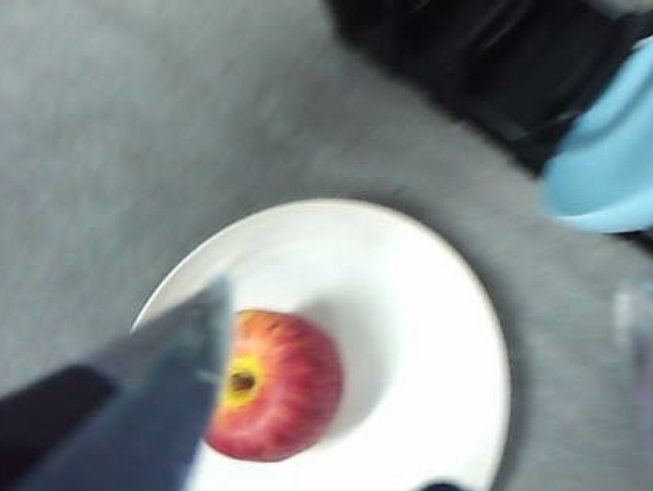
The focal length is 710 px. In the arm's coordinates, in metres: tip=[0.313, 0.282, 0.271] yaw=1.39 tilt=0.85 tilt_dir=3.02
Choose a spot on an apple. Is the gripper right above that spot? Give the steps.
Apple: at (278, 386)
Where the gripper would land: (456, 442)
Offset right in the picture ≈ -0.077 m
Offset up in the picture ≈ 0.017 m
Picture right, in the arm's axes = (cos(yaw), sin(yaw)) = (cos(1.39), sin(1.39)) = (0.180, 0.984)
Picture up, in the arm's axes = (-sin(yaw), cos(yaw)) = (-0.984, 0.180)
Move = offset right * picture right + offset up * picture up = -0.077 * (0.180, 0.984) + 0.017 * (-0.984, 0.180) = (-0.031, -0.073) m
New position = tip + move = (0.313, 0.282) + (-0.031, -0.073) = (0.282, 0.209) m
Length of the move = sqrt((-0.031)^2 + (-0.073)^2) = 0.079 m
Lined up (within 0.02 m)? 0.079 >= 0.02, so no
